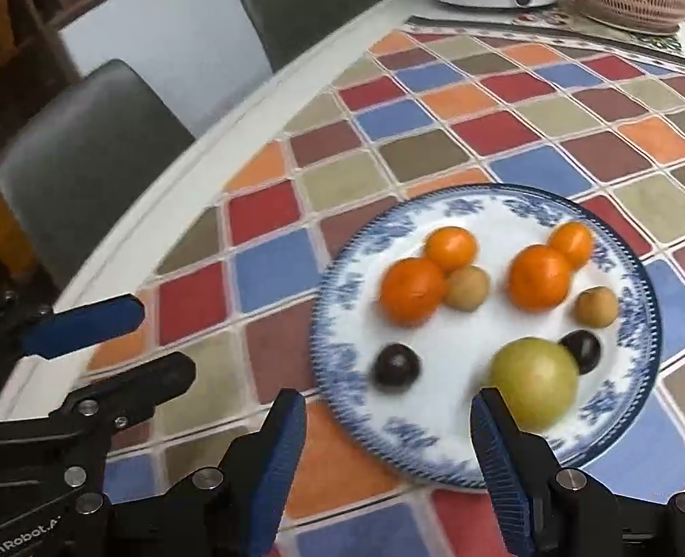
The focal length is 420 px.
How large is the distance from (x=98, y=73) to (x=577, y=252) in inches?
34.20

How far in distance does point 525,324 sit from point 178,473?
0.775 feet

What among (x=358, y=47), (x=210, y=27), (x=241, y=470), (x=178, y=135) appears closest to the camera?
(x=241, y=470)

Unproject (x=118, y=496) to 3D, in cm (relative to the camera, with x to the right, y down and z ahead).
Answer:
(-15.8, 14.6, 23.3)

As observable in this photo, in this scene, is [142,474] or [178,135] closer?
[142,474]

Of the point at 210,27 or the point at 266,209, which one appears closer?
the point at 266,209

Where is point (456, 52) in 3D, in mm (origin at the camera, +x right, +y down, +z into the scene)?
(146, -306, 496)

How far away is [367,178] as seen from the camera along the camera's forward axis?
1.187 ft

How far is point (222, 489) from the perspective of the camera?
0.255 ft

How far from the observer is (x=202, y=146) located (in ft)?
1.590

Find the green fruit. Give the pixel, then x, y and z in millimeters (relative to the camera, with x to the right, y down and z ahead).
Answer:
(534,384), at (87, 49, 175)

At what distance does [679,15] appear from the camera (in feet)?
1.289

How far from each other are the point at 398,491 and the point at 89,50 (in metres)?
0.990

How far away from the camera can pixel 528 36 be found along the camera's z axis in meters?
0.499

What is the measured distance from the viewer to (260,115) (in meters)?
0.496

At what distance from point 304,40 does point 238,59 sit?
0.388 m

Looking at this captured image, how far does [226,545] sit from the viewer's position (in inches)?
2.71

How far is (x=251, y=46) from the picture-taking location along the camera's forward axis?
1.077 metres
